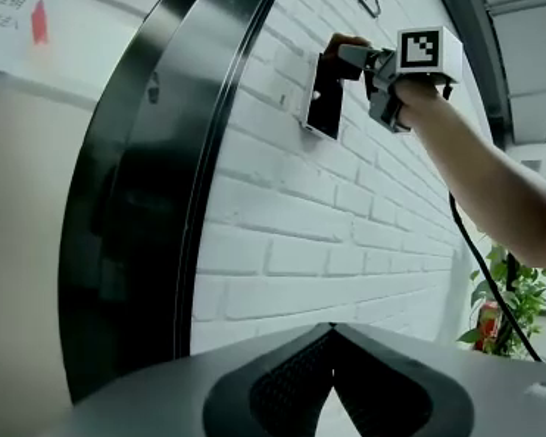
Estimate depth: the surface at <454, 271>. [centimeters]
~95.5 centimeters.
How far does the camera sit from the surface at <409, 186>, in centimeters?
~58.7 centimeters.
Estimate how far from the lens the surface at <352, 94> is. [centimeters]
~43.0 centimeters.
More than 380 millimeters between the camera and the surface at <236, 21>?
No.
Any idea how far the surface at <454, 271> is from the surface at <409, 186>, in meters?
~0.803 meters.
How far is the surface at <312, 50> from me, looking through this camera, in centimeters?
~36.5 centimeters.
